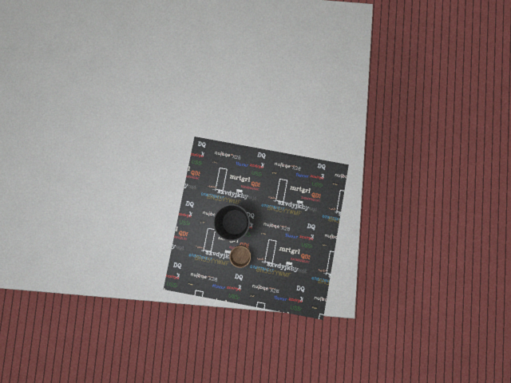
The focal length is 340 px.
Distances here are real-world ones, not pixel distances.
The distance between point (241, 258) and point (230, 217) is 5 inches.
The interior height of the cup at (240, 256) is 2 inches.
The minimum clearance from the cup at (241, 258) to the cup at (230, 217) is 1 inch.
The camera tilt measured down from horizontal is 85 degrees.
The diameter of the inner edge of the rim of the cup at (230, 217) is 3 inches.
